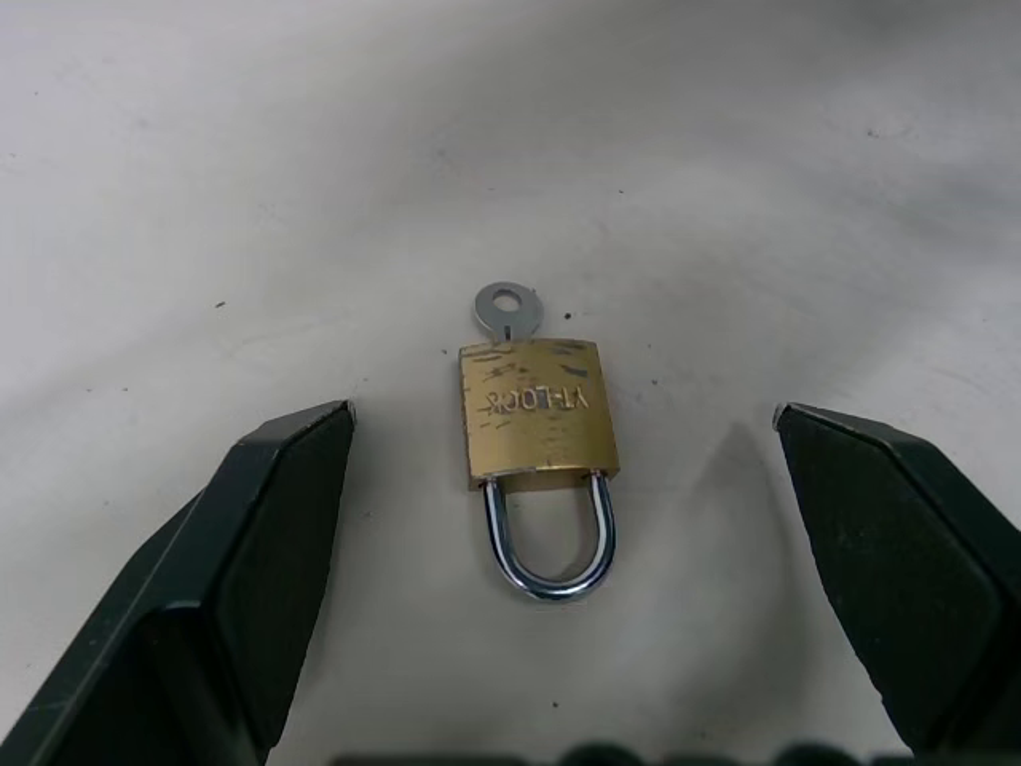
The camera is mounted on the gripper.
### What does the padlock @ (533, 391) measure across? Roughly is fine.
2 cm

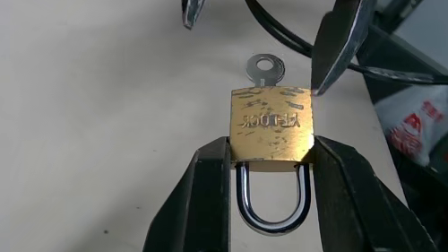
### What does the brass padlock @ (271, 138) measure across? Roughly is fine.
2 cm

